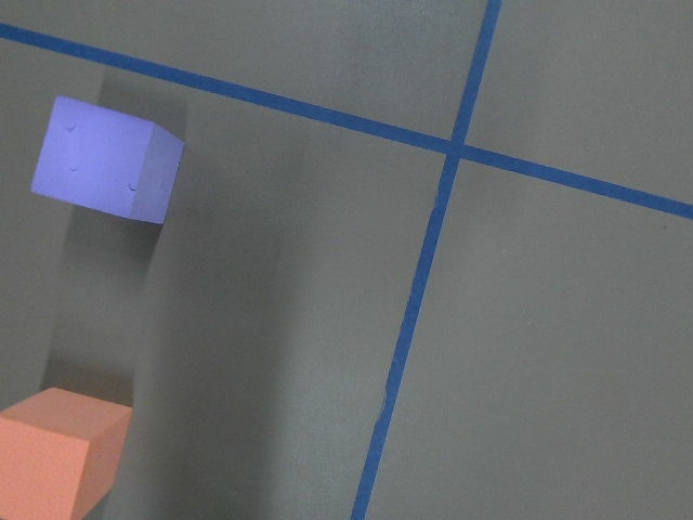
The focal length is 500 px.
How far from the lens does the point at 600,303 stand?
1.208 feet

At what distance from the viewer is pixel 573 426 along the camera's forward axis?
1.215ft

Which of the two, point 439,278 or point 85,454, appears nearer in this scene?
point 85,454

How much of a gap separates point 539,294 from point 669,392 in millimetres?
124

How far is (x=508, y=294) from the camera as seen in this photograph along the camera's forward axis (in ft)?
1.204

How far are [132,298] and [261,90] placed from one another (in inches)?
6.96

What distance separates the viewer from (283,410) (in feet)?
1.202

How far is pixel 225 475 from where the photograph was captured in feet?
1.204

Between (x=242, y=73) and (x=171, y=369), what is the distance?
22.1 cm

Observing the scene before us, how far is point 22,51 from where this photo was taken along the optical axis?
0.355 metres

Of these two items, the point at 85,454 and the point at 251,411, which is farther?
the point at 251,411

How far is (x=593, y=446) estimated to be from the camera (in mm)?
371

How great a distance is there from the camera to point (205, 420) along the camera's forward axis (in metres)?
0.365

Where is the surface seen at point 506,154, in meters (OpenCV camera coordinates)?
(0.116, -0.076, 0.364)

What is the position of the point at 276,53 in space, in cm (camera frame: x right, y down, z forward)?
(-5.0, -14.7, 35.9)

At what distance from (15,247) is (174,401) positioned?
0.523 feet

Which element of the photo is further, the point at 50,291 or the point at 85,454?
the point at 50,291

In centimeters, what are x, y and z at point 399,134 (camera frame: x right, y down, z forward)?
(3.8, -8.9, 36.1)

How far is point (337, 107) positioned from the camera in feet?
1.184

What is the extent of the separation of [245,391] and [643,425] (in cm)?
29.7

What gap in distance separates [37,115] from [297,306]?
23.1 centimetres
